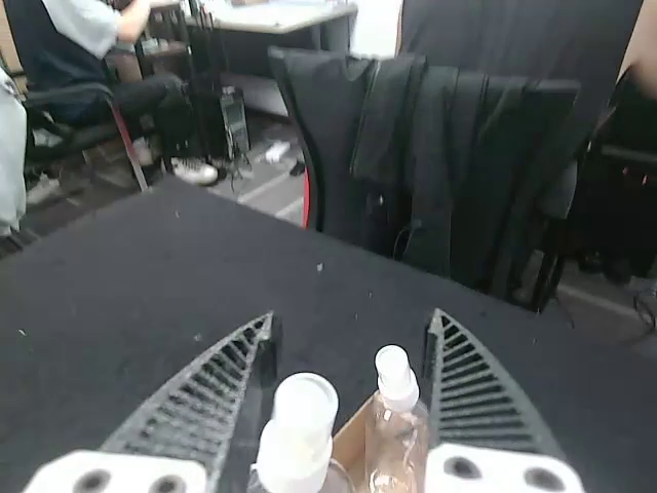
Now determine: pixel (178, 258) or the standing bottle @ (395, 410), which is farther from the camera? pixel (178, 258)
what depth is pixel (412, 90) at 57.3 centimetres
Depth reading at pixel (205, 397)? 9.7 centimetres
What is the Euclidean distance between pixel (255, 100) and the standing bottle @ (395, 410)? 221.4 centimetres
What is the depth value of pixel (44, 272)? 54.6 centimetres
